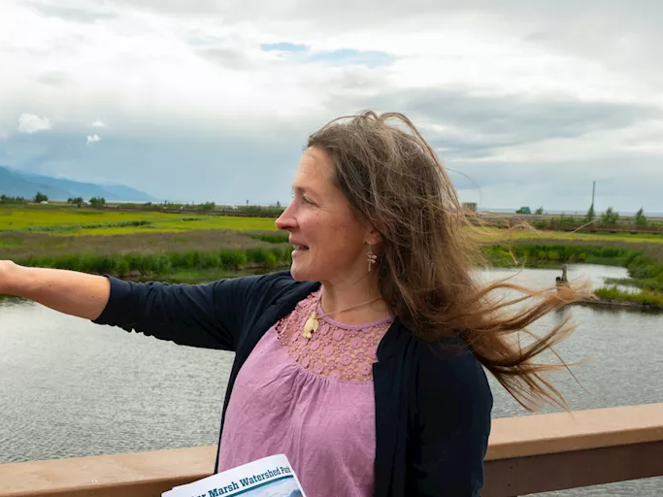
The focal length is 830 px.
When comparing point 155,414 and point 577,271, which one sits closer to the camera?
point 155,414

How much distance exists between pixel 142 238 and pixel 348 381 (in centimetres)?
4256

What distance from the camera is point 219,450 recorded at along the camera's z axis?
152 centimetres

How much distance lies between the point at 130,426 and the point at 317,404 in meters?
16.2

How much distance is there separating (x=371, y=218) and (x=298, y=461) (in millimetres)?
448

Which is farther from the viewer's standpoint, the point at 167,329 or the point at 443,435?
the point at 167,329

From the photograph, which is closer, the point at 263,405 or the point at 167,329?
the point at 263,405

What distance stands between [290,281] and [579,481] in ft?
3.00

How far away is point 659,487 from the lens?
1363 centimetres

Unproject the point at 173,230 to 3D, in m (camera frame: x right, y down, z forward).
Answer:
(-9.35, -1.06, 48.40)

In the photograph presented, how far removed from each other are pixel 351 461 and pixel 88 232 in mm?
47385

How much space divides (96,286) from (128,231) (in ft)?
163

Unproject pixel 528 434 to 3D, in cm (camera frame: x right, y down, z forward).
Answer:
(46, 44, 199)

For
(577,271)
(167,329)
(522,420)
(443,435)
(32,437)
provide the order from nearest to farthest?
1. (443,435)
2. (167,329)
3. (522,420)
4. (32,437)
5. (577,271)

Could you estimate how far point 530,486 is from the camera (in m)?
1.99

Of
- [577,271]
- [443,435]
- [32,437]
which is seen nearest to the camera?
[443,435]

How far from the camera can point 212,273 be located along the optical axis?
36415mm

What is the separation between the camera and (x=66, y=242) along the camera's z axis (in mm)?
40162

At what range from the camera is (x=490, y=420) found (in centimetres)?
161

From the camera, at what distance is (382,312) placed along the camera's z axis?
158 cm

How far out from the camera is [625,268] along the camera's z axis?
5059 cm

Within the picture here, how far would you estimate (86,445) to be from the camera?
621 inches

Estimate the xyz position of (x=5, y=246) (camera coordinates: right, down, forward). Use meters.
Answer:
(-16.46, -0.15, 40.59)
